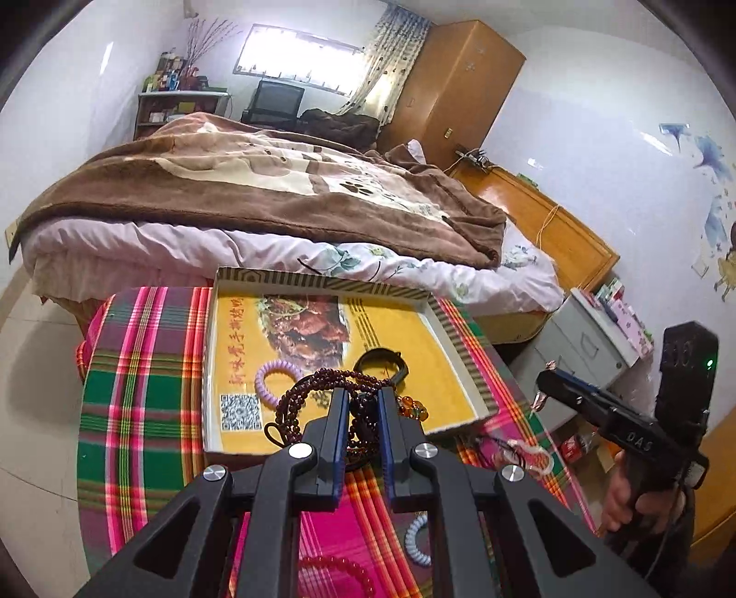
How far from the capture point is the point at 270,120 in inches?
74.20

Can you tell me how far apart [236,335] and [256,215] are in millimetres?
382

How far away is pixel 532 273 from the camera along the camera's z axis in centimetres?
106.1

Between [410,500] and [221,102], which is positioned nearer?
[410,500]

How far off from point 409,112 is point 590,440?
2.53m

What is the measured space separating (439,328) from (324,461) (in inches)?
14.78

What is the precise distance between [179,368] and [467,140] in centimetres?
240.2

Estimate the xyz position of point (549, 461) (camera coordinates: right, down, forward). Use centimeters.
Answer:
(24.2, 18.2, 27.8)

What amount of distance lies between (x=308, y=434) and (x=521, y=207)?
1.88m

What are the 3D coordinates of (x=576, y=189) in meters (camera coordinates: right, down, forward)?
(1.268, -0.790, 1.193)

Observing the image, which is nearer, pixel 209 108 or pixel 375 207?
pixel 375 207

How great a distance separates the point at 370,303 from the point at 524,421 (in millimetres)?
304

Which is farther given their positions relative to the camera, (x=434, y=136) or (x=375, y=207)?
(x=434, y=136)

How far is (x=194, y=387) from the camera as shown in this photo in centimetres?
23.3

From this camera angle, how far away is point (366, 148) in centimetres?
210.4

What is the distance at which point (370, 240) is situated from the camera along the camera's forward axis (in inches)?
27.54

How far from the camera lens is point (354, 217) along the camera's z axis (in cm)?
80.6

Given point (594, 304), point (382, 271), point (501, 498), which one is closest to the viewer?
point (501, 498)

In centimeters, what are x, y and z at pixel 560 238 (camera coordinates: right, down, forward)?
(109.1, -46.6, 125.0)

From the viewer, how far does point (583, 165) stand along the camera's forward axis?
1.13 metres

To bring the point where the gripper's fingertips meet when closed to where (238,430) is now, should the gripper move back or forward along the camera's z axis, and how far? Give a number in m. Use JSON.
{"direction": "forward", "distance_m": 0.092}

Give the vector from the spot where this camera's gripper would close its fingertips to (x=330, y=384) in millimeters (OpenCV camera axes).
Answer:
(-16, -4, 5)

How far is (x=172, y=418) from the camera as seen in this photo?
0.661 ft

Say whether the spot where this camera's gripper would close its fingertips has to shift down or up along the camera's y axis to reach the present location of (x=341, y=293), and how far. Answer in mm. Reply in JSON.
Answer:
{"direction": "up", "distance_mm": 75}

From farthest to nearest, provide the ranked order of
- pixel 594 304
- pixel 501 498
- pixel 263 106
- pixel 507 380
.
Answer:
pixel 263 106 → pixel 594 304 → pixel 507 380 → pixel 501 498

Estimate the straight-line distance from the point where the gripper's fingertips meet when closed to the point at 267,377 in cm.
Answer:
17.2

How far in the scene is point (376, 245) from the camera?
0.69 meters
